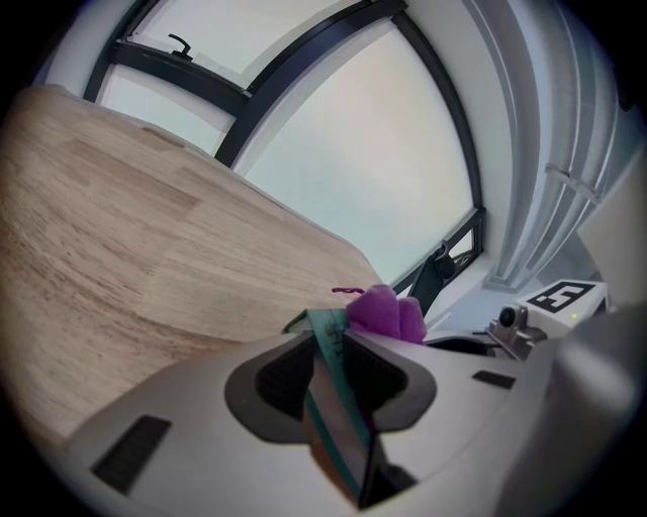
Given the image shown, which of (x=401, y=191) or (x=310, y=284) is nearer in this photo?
(x=310, y=284)

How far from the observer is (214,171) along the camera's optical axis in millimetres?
233

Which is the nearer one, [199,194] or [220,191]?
[199,194]

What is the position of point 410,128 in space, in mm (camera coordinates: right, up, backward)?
(458, 689, -593)

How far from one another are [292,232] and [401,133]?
82.6 cm

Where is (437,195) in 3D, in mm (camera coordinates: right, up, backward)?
(811, 456, -901)

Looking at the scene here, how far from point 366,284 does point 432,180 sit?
0.952m

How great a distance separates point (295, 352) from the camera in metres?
0.082

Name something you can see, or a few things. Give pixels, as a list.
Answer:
- thin teal book (339,414)

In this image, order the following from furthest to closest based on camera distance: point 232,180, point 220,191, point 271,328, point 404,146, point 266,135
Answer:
point 404,146 → point 266,135 → point 232,180 → point 220,191 → point 271,328

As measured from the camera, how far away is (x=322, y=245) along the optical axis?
0.348 metres

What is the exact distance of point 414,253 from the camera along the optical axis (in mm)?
1267

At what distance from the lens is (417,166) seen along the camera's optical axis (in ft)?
2.430

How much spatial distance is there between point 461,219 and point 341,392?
5.552 feet

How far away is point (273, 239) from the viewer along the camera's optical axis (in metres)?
0.222

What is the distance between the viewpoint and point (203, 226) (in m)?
0.140

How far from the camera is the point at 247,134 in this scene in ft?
1.415
